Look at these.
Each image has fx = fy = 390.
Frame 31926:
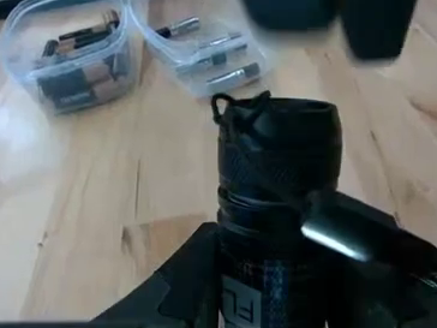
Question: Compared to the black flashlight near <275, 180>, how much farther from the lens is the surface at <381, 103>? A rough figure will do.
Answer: Approx. 7 inches.

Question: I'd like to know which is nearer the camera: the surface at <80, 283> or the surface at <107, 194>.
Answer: The surface at <80, 283>.

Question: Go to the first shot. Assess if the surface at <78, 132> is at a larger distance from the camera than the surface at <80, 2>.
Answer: No.

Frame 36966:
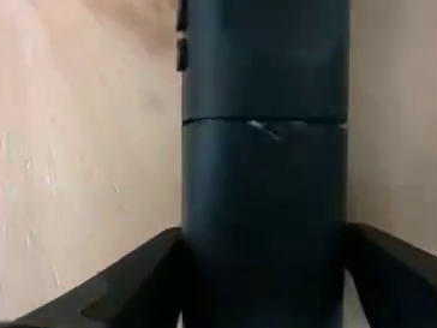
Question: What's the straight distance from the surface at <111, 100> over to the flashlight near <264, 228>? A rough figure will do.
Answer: Approx. 2 inches.

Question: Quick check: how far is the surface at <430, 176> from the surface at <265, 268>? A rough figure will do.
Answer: Approx. 2 inches.

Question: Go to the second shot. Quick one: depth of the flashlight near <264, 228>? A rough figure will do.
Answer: Approx. 3 inches.

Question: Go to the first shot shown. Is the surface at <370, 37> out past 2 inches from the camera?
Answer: Yes.

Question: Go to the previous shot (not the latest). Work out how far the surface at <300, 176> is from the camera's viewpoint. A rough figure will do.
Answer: Approx. 3 inches.

